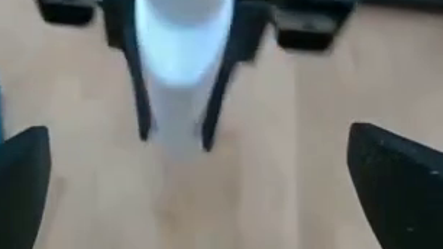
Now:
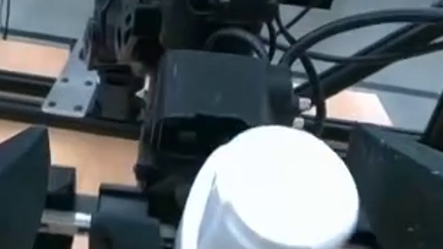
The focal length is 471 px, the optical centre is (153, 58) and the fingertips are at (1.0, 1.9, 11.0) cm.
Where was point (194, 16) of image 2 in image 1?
out of view
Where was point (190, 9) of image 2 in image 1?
out of view
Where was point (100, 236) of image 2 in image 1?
[110, 7]
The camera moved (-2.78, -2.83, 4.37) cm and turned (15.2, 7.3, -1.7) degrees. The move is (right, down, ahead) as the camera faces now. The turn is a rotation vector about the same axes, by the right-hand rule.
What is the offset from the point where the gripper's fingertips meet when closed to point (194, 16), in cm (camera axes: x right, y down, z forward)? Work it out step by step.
Same point in image 1: out of view, so can't triangulate
Depth by eye: about 23.7 cm
Right of the camera = (x - centre x) * depth / focal length = (194 - 153) * 23.7 / 471 = 2.1 cm
Down from the camera = (y - centre y) * depth / focal length = (16 - 58) * 23.7 / 471 = -2.1 cm
Offset = (right, down, depth) - fingertips = (2.1, -2.1, 23.7) - (1.0, 1.9, 11.0) = (1.1, -4.0, 12.7) cm
Would closing now pinch that exact spot? no
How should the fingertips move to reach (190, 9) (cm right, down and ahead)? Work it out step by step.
Same point in image 1: out of view, so can't triangulate
Depth by eye: about 23.6 cm
Right of the camera = (x - centre x) * depth / focal length = (190 - 153) * 23.6 / 471 = 1.9 cm
Down from the camera = (y - centre y) * depth / focal length = (9 - 58) * 23.6 / 471 = -2.5 cm
Offset = (right, down, depth) - fingertips = (1.9, -2.5, 23.6) - (1.0, 1.9, 11.0) = (0.9, -4.4, 12.6) cm
Would closing now pinch that exact spot? no
